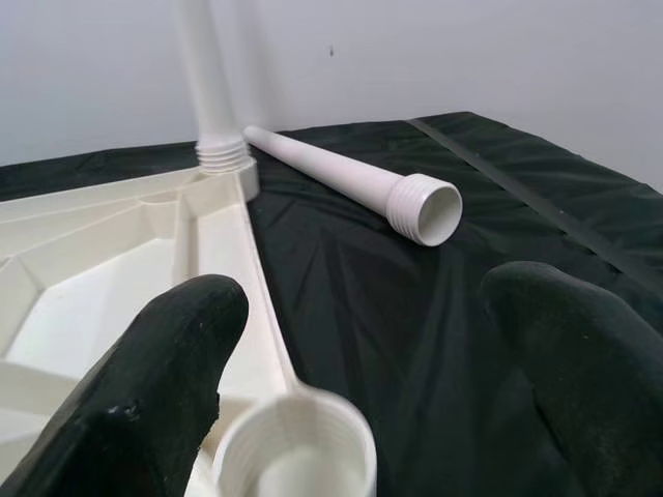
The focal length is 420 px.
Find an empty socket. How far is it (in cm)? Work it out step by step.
Pixel: (295, 450)
Opposite edges: (221, 440), (373, 440)
Apparent size = 373 - 221 = 152 px
True size: about 6.1 cm
Depth = focal length * true size / apparent size = 420 * 6.1 / 152 = 16.9 cm
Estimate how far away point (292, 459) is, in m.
0.18
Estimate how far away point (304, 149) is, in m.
0.47
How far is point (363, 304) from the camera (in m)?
0.28
